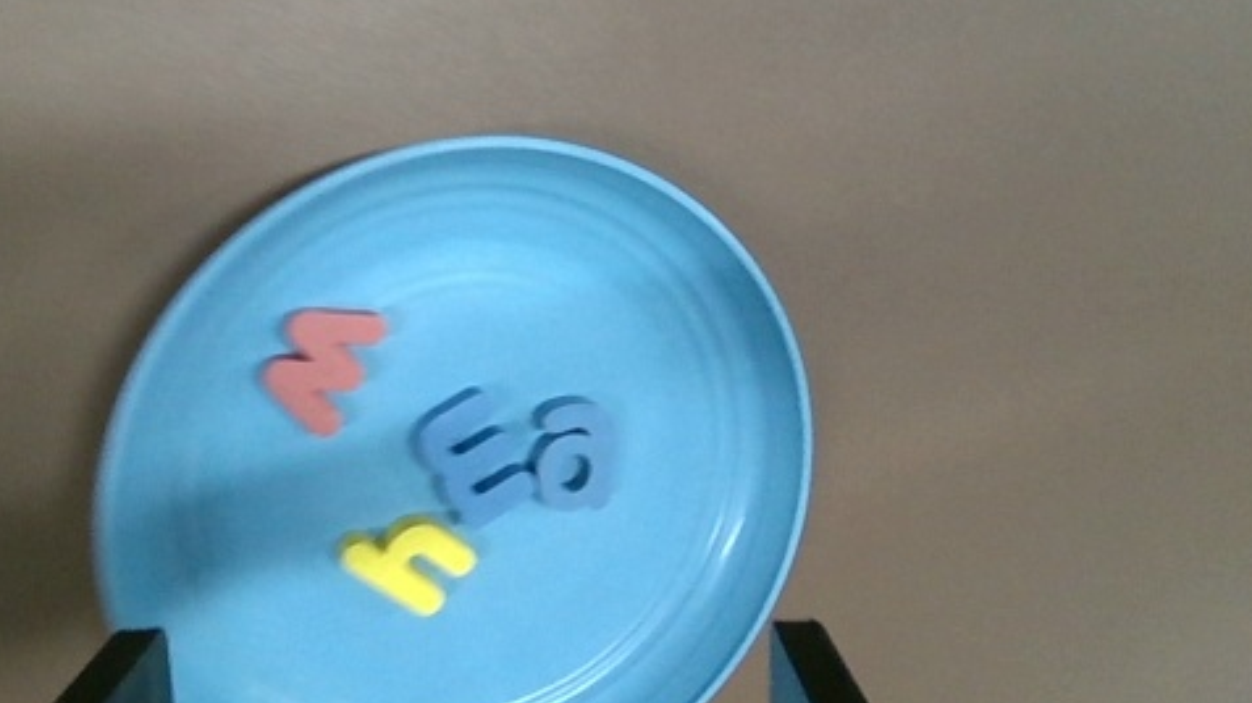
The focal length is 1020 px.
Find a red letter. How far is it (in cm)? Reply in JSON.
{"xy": [321, 365], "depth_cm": 26.8}
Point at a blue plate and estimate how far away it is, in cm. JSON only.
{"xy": [717, 662], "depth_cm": 30.7}
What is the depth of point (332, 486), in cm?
28.0
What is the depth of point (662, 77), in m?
0.29
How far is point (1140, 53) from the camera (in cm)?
35.0
